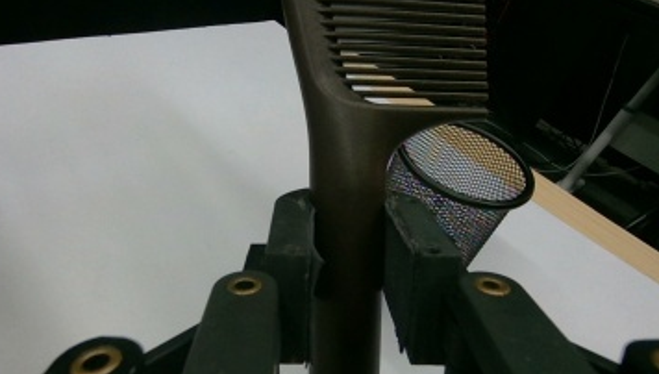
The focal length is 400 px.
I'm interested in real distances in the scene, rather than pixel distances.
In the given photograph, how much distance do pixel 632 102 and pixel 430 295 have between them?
1.673 meters

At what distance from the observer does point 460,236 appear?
0.821 feet

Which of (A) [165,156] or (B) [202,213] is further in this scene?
(A) [165,156]

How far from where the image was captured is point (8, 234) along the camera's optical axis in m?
0.252

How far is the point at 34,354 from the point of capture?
0.203m

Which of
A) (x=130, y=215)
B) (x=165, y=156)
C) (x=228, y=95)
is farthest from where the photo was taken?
(x=228, y=95)

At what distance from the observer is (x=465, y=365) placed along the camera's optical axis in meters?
0.065

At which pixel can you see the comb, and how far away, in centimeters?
(341,163), 7.9 centimeters

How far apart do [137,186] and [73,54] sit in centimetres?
22.7

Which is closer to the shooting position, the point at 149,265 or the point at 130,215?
the point at 149,265

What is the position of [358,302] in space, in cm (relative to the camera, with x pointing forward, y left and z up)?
(8.4, -0.6, -2.4)

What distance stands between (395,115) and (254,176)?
279mm

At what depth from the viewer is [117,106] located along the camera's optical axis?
0.378m

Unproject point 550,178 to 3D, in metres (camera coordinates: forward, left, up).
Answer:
(1.702, -0.914, 0.034)

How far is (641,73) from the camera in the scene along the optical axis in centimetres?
148.2

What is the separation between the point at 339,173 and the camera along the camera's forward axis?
7.9cm

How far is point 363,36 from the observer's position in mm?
80

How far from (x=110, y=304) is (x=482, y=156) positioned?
0.860 ft
